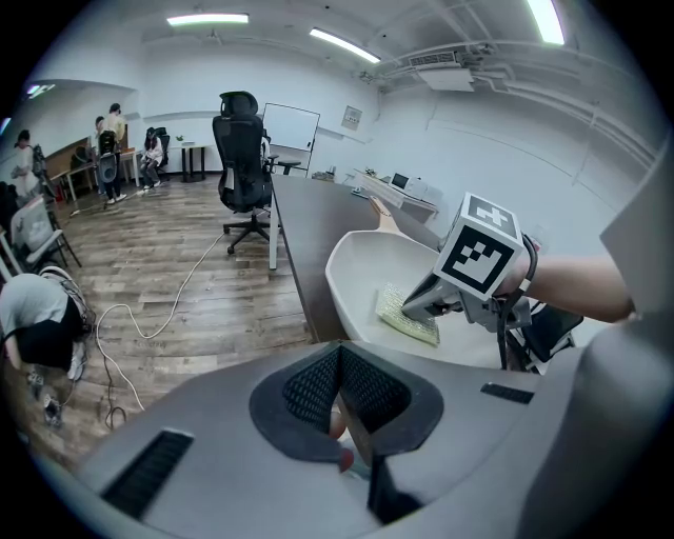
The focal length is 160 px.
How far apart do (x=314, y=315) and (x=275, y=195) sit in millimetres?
561

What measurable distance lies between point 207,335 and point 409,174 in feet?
12.902

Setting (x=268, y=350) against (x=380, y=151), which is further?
(x=380, y=151)

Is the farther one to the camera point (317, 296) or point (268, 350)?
point (268, 350)

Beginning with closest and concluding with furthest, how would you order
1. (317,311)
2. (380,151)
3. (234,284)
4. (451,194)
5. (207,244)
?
(317,311) < (234,284) < (207,244) < (451,194) < (380,151)

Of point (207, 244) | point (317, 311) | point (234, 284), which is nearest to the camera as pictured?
point (317, 311)

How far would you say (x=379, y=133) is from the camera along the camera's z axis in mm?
3530

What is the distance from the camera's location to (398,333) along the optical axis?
24.4 cm

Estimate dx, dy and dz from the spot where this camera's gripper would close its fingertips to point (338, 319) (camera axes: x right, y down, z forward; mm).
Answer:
(-9, 32, 132)

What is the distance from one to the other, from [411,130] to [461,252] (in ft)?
13.912

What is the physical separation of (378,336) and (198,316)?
3.834 feet

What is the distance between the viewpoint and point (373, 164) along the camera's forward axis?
3850 mm

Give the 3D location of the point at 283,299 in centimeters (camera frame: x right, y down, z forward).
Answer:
(-42.0, 26.0, 115.6)

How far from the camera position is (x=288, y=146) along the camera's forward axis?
10.428 ft

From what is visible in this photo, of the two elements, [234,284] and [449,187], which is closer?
[234,284]

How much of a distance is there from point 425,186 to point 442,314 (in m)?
2.490

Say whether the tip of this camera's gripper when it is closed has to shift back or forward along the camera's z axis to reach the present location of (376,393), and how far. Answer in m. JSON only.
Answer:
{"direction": "back", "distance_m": 0.038}

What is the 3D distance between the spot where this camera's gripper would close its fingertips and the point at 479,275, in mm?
132

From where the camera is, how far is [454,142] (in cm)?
201.7

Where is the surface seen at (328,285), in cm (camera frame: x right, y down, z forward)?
(-2.1, 3.8, 29.2)

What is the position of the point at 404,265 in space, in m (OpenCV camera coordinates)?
(0.150, 0.001, 0.349)

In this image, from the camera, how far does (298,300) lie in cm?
119.1

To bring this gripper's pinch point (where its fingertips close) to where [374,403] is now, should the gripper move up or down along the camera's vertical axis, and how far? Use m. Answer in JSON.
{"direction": "down", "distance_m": 0.025}

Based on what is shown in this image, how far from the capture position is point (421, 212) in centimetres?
255.6

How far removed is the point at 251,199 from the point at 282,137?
10.297 feet

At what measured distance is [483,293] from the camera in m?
0.123

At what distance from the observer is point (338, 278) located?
231mm
